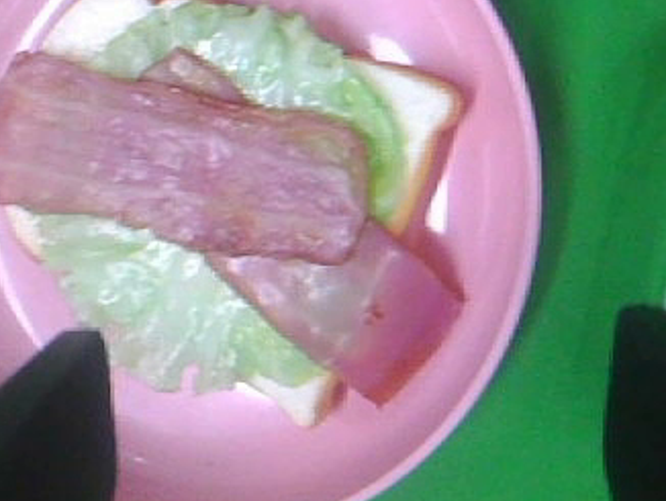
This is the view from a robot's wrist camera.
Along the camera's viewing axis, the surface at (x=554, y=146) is 31.0 cm out.
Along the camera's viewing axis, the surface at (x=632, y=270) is 30.9 cm out.
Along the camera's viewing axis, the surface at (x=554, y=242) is 31.3 cm out.
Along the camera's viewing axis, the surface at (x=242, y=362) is 31.3 cm out.
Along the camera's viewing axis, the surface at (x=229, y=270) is 30.4 cm out.
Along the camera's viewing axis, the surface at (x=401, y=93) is 29.2 cm out.
